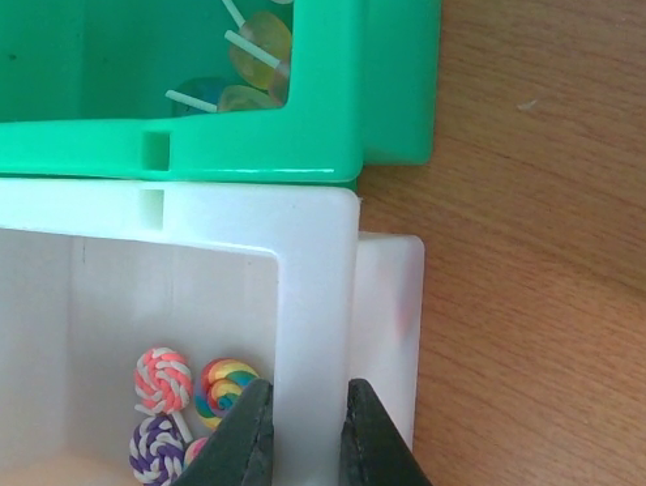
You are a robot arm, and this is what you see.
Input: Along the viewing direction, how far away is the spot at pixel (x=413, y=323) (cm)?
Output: 13.9cm
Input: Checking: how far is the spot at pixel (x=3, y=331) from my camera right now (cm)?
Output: 18.9cm
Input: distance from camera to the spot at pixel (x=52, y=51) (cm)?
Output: 18.7cm
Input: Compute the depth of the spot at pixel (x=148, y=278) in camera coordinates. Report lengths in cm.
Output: 18.7cm
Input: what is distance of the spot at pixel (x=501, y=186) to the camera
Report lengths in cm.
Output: 13.2cm
